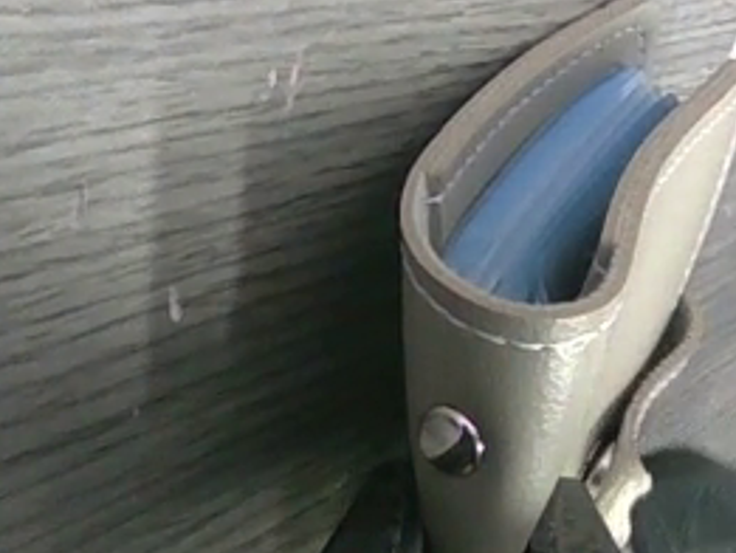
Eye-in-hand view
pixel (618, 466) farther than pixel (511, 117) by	0.03 metres
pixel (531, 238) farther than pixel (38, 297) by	0.03 metres
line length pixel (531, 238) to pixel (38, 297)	0.05 metres
